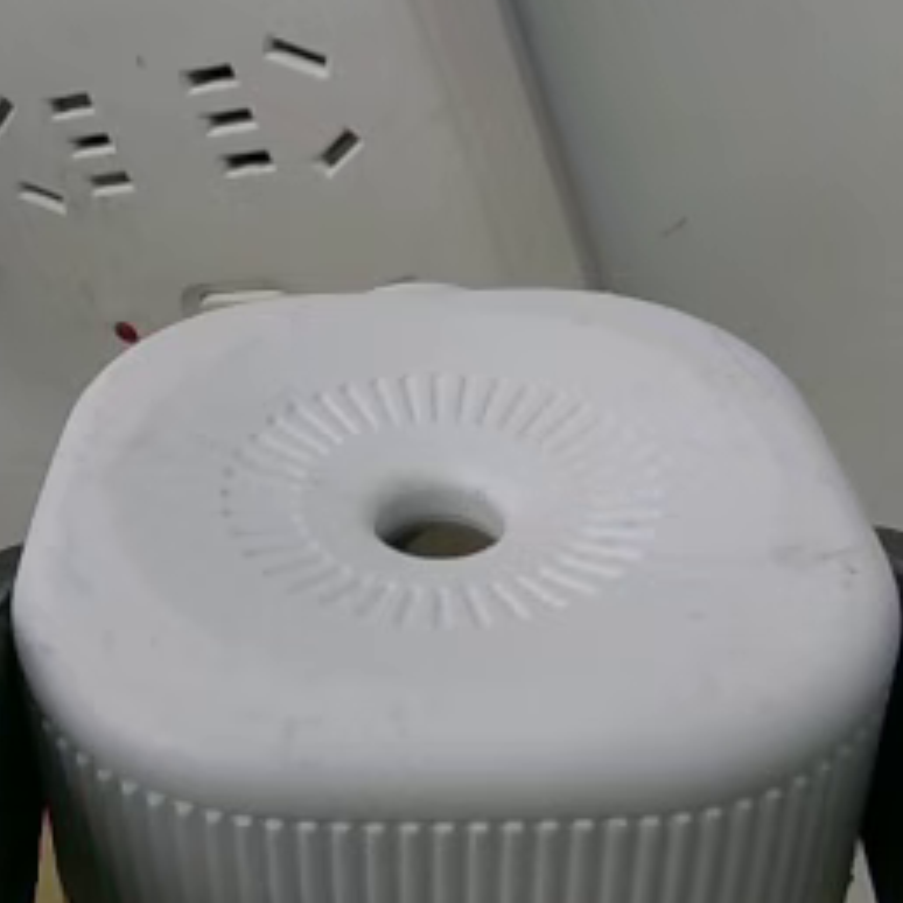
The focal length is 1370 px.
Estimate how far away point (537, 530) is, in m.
0.088
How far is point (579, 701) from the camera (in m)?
0.072
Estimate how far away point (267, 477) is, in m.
0.094
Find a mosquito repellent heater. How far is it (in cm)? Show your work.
Location: (453, 624)
Edges: (49, 781), (879, 710)
Span in pixels = sqrt((879 - 49)^2 + (781 - 710)^2) = 833 px
Actual span ≈ 4.7 cm
Depth = focal length * actual span / span in pixels = 1370 * 4.7 / 833 = 7.7 cm
